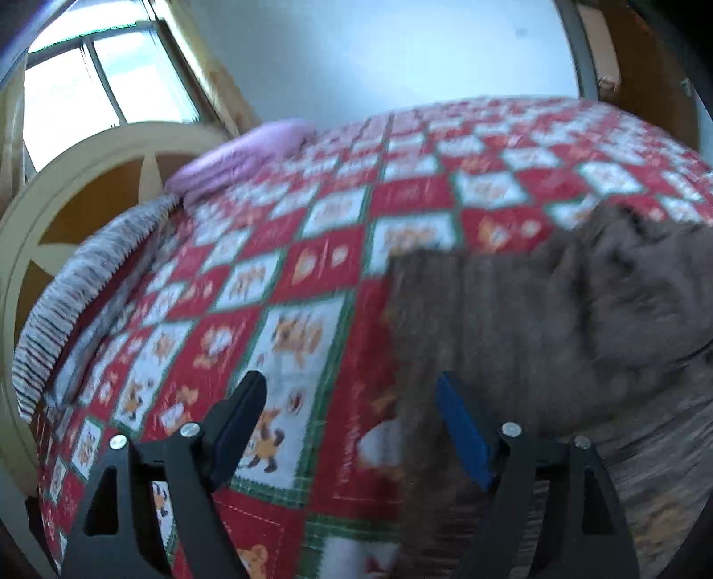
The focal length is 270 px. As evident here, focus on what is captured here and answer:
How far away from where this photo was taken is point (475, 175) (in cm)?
29.2

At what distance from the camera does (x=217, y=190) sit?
31.48 inches

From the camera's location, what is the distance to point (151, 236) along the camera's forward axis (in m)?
0.524

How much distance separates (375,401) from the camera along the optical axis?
141 mm

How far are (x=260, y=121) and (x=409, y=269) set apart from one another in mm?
1611

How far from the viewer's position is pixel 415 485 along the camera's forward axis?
0.317ft

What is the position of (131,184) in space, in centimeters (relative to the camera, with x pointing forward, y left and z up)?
(71.1, 81.4, 44.8)

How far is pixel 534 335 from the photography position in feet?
0.416

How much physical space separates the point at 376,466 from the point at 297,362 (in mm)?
91

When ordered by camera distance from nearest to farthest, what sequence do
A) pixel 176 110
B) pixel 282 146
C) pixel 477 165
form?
pixel 477 165
pixel 282 146
pixel 176 110

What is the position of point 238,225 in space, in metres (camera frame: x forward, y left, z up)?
(0.446, 0.196, 0.138)

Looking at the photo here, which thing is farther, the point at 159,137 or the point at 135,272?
the point at 159,137

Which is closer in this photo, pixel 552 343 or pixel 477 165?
pixel 552 343

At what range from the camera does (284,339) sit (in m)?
0.204

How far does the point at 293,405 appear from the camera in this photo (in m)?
0.157

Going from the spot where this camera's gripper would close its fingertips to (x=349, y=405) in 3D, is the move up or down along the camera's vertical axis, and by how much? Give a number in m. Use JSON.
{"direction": "down", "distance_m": 0.023}

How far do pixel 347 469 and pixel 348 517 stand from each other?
2.6 cm

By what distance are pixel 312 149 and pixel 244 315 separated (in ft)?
2.306

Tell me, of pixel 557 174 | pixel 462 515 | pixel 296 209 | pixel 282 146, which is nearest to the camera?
pixel 462 515

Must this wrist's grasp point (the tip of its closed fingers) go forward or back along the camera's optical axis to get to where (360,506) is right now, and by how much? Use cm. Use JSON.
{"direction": "back", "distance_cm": 2.8}

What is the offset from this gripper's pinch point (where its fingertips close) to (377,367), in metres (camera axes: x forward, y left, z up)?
(0.026, -0.017, -0.003)

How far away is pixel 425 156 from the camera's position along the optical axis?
1.250 ft

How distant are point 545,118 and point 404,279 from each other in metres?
0.643

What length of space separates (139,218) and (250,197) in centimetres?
27.9

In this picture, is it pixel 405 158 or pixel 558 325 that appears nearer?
pixel 558 325

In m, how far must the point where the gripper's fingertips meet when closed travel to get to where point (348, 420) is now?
0.030

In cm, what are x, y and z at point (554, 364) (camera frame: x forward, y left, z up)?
(11.2, -11.0, -3.2)
